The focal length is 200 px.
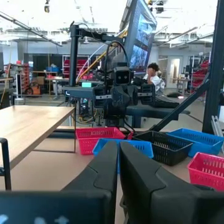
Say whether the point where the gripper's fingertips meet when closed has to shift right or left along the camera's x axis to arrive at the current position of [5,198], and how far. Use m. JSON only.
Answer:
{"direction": "left", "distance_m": 0.022}

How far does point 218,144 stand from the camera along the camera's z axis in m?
0.650

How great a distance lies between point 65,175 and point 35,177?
78 millimetres

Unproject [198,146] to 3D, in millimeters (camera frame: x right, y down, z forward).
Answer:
(265, 104, 632)

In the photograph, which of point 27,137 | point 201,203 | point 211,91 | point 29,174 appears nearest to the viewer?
point 201,203

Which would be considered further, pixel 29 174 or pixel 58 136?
pixel 58 136

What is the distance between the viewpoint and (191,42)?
3.957m

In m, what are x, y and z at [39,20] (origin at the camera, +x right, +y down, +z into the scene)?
(-1.414, -1.774, 3.835)

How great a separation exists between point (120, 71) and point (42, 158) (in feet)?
1.166

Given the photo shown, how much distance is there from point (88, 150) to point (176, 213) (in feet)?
1.993

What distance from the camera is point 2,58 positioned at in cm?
395.9

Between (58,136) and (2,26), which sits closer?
(58,136)

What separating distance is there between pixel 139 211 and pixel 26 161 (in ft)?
1.940

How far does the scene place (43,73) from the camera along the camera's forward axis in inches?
152.91

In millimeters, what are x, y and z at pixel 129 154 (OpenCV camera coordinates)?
(7, 18, 86)

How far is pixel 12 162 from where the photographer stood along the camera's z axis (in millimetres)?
256

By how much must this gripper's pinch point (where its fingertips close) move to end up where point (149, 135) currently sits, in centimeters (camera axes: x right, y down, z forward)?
(12.9, 6.3, 61.5)

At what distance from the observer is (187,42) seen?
3.924 meters

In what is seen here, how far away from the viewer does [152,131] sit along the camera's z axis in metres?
0.733

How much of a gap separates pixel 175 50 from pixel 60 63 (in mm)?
2281

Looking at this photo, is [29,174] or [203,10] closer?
[29,174]

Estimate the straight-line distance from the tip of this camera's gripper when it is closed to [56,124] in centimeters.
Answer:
36.6

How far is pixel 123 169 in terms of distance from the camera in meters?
0.087

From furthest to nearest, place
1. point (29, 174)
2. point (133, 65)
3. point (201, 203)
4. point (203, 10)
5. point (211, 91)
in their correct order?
point (203, 10)
point (133, 65)
point (211, 91)
point (29, 174)
point (201, 203)

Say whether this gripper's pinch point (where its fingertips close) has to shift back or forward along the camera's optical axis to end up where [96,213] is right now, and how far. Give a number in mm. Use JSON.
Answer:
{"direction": "back", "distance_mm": 75}

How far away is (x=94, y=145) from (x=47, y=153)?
0.156m

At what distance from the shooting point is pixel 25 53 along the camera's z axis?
399.9cm
